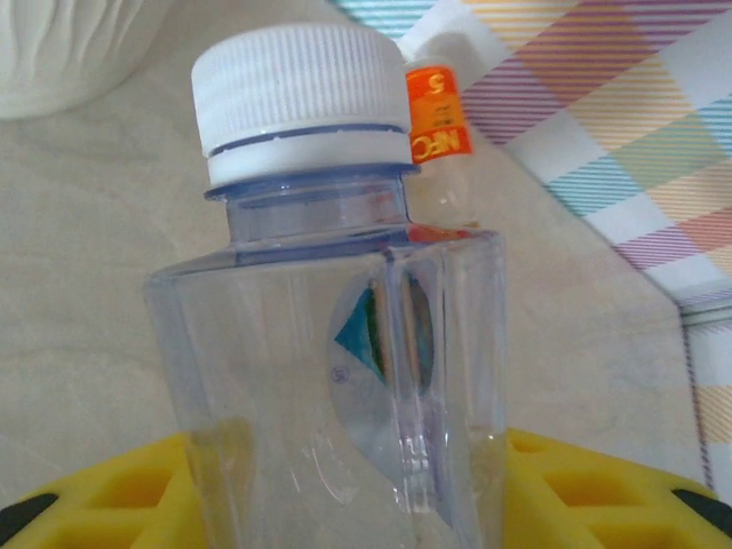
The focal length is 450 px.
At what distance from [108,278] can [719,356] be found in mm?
879

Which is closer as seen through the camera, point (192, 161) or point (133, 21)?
point (133, 21)

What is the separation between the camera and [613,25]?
1.270 ft

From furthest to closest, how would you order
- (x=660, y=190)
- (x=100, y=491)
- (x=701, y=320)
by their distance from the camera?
(x=701, y=320)
(x=660, y=190)
(x=100, y=491)

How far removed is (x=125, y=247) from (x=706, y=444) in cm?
84.9

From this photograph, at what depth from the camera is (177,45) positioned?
293 mm

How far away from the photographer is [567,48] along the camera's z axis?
0.41 metres

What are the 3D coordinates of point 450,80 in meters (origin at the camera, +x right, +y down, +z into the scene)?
(0.074, -0.160, 0.366)

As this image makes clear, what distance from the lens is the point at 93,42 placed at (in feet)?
0.65

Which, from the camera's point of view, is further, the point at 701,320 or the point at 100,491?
the point at 701,320

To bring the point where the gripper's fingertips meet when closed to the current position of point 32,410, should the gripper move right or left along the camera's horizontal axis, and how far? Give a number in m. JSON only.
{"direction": "left", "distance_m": 0.146}

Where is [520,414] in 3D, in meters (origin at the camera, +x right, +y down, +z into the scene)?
(0.147, 0.126, 0.406)

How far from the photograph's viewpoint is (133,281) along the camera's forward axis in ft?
0.78

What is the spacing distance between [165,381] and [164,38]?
21.8cm

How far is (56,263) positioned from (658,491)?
248mm

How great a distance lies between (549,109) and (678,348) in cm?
47.0

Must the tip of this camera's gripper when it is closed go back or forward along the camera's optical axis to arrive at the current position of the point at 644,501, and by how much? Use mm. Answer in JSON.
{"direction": "back", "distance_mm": 32}

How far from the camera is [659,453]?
1.814 ft

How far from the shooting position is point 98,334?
220 mm

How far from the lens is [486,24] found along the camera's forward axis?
0.41 meters

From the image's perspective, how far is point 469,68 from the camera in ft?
1.46

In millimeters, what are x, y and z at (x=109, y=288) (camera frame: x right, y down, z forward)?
(-128, 7, 229)

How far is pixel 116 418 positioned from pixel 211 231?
0.12 metres

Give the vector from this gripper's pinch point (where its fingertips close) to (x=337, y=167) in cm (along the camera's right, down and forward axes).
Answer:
(-0.4, -5.2, -2.2)

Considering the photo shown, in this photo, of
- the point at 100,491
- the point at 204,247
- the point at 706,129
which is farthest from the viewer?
the point at 706,129

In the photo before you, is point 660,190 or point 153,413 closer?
point 153,413

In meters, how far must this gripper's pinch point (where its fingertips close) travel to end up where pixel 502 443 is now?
0.03
